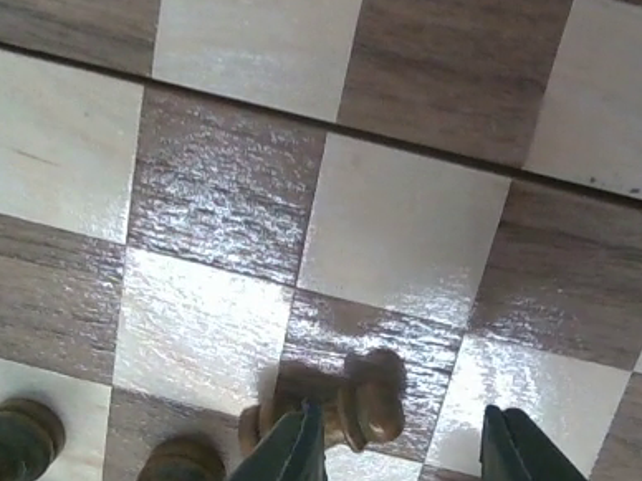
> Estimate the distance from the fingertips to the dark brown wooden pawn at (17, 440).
roughly 7.4 centimetres
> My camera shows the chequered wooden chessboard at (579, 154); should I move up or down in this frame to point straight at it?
up
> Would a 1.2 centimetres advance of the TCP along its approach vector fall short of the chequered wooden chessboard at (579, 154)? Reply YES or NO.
YES
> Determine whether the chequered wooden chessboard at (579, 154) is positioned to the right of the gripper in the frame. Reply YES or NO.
YES
